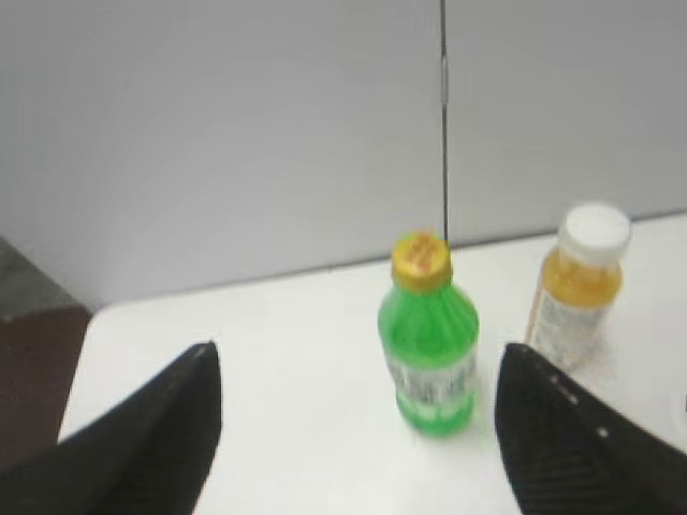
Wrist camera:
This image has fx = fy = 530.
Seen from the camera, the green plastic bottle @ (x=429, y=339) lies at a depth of 30.8cm.
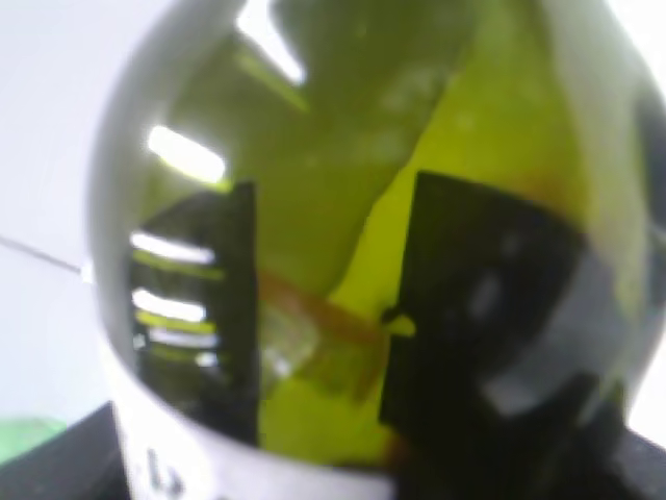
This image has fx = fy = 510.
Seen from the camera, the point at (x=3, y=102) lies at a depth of 35.8cm.
